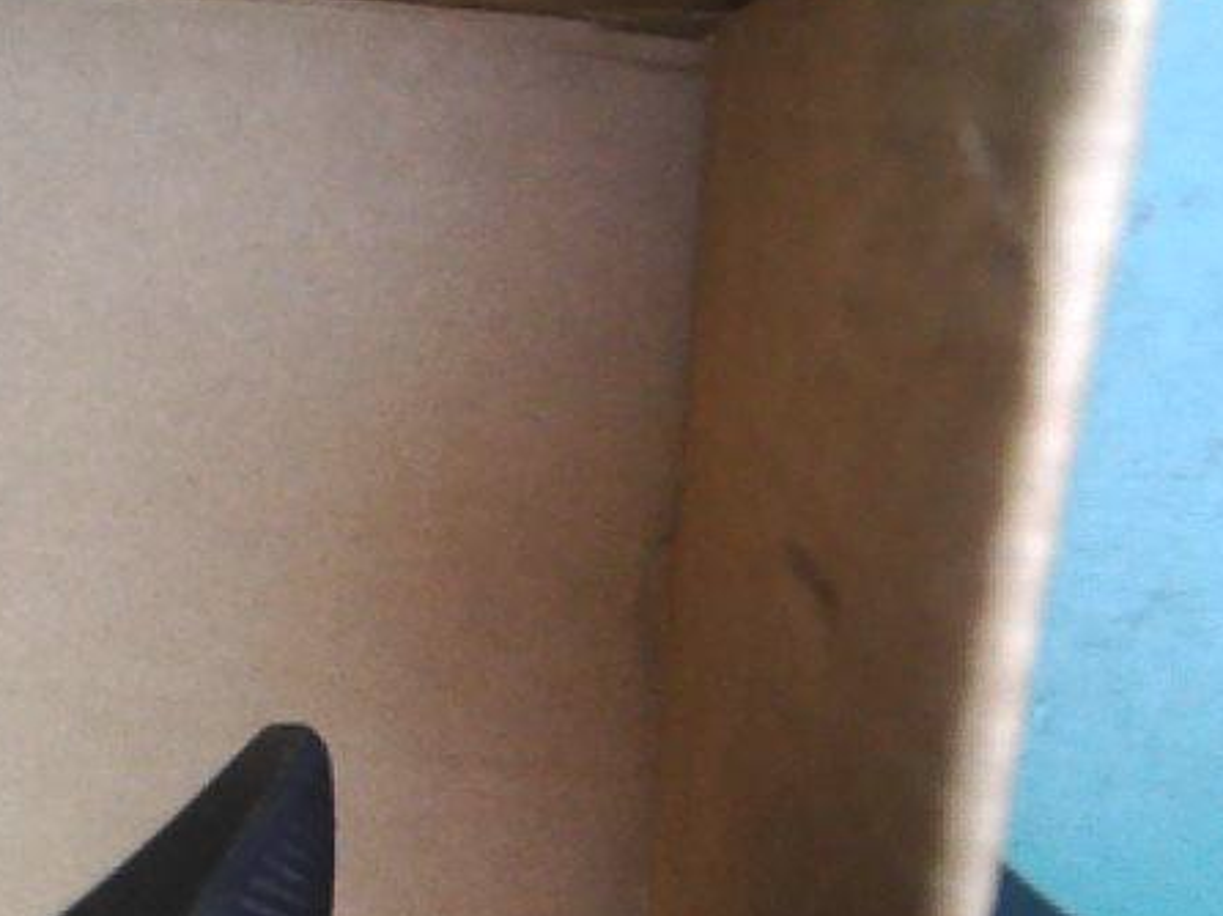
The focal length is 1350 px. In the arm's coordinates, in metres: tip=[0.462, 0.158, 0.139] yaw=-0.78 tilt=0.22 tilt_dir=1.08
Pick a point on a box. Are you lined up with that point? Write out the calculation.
Box: at (525, 368)
Spot straight below the gripper: (583, 660)
Error right in the picture ≈ -0.008 m
Error up in the picture ≈ 0.037 m
Picture right, in the arm's axes = (cos(yaw), sin(yaw)) = (cos(-0.78), sin(-0.78)) = (0.711, -0.703)
Picture up, in the arm's axes = (-sin(yaw), cos(yaw)) = (0.703, 0.711)
Move = error right × picture right + error up × picture up = -0.008 × (0.711, -0.703) + 0.037 × (0.703, 0.711) = (0.020, 0.032) m
Target = tip + move = (0.462, 0.158) + (0.020, 0.032) = (0.482, 0.190) m
Length of the move = √(0.020² + 0.032²) = 0.038 m
Lined up (within 0.02 m)? 0.038 ≥ 0.02, so no
